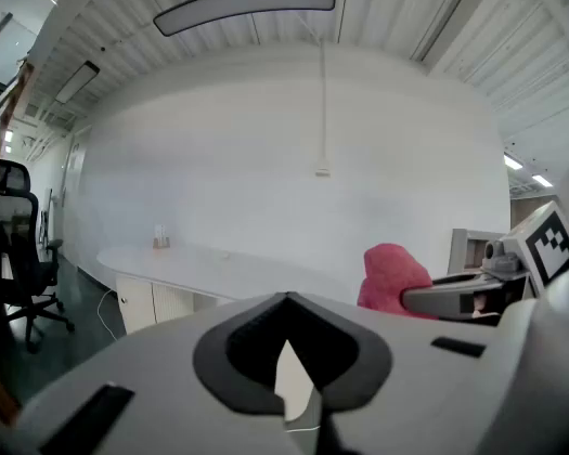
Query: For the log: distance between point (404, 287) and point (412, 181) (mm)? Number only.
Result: 1066
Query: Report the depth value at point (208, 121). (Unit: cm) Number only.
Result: 101.6
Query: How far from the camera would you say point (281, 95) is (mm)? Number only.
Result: 950
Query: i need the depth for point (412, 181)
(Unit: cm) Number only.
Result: 87.4
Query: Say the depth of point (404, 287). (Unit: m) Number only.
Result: 0.152
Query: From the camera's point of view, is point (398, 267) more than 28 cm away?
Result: Nope
